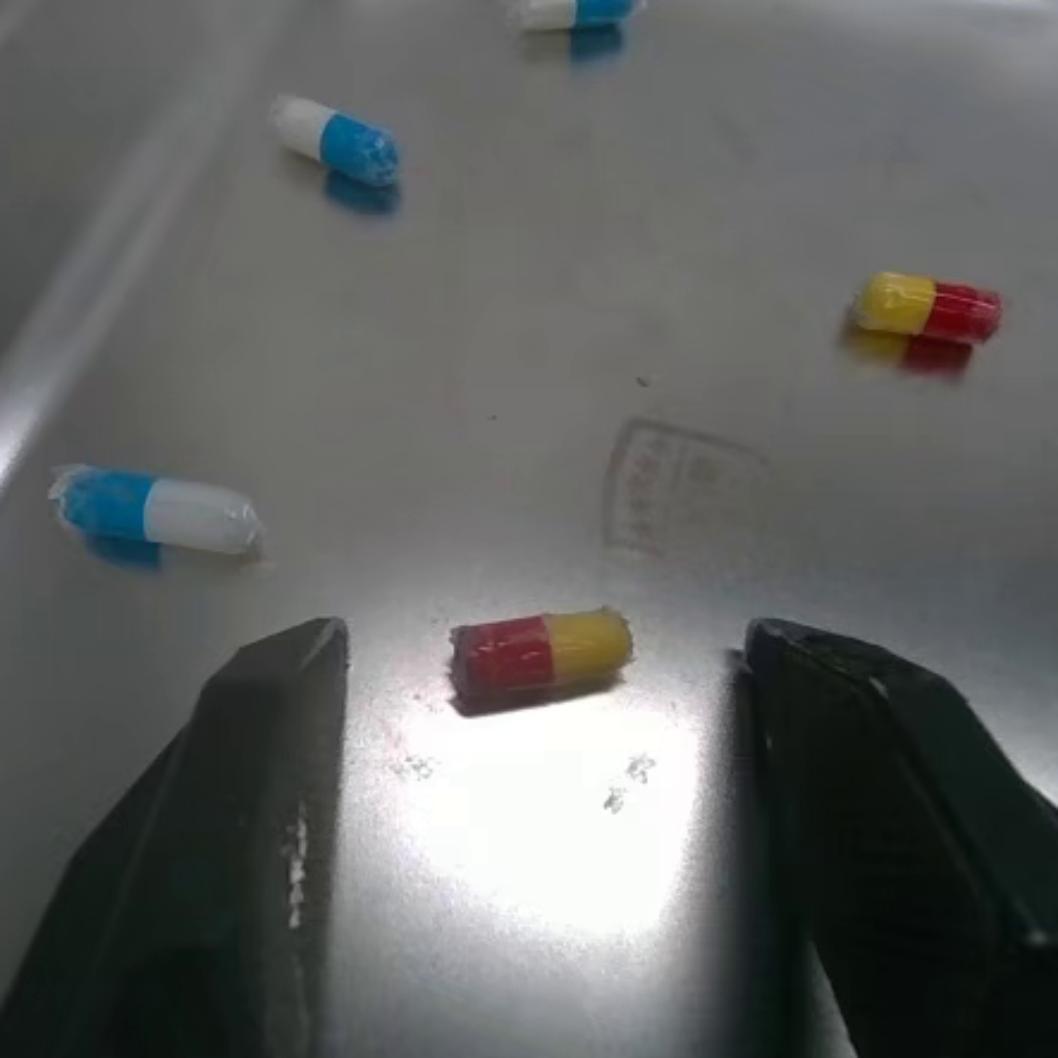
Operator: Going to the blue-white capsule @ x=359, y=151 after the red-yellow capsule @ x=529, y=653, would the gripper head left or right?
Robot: left
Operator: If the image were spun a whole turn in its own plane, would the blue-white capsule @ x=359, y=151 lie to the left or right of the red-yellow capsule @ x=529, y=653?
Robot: left
